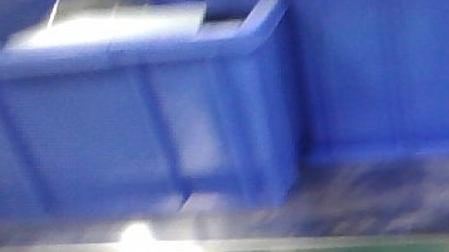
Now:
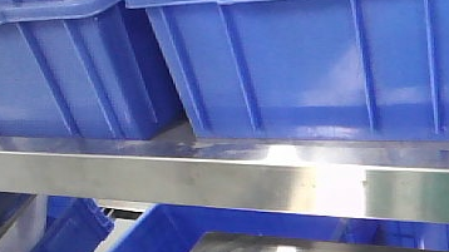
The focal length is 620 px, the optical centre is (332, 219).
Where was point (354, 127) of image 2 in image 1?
[161, 201]
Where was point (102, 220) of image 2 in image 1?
out of view
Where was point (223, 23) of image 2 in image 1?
out of view
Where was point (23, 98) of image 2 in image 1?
out of view
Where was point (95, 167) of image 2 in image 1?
out of view
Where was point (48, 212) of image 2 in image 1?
out of view
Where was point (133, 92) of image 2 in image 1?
out of view
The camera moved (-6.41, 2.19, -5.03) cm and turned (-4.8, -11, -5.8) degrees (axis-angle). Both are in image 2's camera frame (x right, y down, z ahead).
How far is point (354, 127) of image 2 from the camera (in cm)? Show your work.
Same point in image 1: (161, 201)
Lens distortion: small
Without the rotation = (161, 201) rotated by (4.8, 11, 5.8) degrees = (288, 139)
Disparity in x = 288 − 354 = -66 px
Pixels from centre = 288 − 332 = -44 px
Depth = (focal length × move right − pixels from centre × move ahead) ÷ disparity = (620 × (-6.41) − (-44) × (-5.03)) ÷ (-66) = (-3974.2 − 221.32) ÷ (-66) = -4195.52 ÷ (-66) = 63.6 cm
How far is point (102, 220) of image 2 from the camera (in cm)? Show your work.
Same point in image 1: out of view, so can't triangulate
Estimated depth ≈ 168.2 cm
